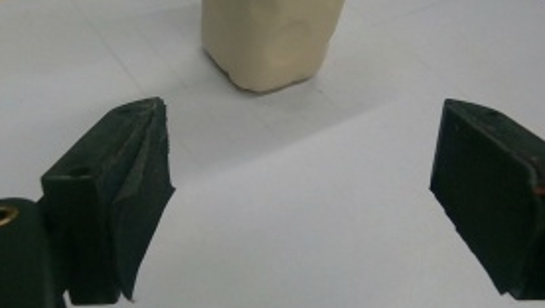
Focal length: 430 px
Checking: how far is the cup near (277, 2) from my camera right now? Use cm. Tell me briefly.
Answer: Estimated at 26.0 cm.
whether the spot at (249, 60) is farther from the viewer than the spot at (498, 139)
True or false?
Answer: true
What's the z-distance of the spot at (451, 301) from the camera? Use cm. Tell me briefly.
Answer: 24.5 cm or so.
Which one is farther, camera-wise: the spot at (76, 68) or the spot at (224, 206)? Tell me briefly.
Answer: Looks like the spot at (76, 68).
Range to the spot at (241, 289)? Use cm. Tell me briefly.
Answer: Roughly 22.7 cm.
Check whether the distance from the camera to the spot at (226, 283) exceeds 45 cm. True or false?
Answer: false
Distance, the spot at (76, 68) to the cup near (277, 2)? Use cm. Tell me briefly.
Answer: I get 15.6 cm.
